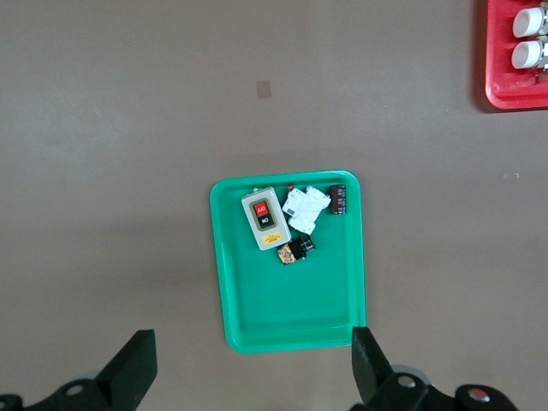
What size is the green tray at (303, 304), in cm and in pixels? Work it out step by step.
Physical span: about 32.9 cm
Edges: (283, 175), (297, 349)
Apparent span = sqrt((297 - 283)^2 + (349 - 175)^2) = 175 px
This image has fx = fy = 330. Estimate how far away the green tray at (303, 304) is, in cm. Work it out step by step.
Depth = focal length * physical span / apparent span = 330 * 32.9 / 175 = 62.0 cm
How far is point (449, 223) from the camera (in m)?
0.617
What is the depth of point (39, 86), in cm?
57.6
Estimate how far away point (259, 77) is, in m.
0.575
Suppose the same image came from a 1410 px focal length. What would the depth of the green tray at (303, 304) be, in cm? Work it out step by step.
Depth = focal length * physical span / apparent span = 1410 * 32.9 / 175 = 265.1 cm
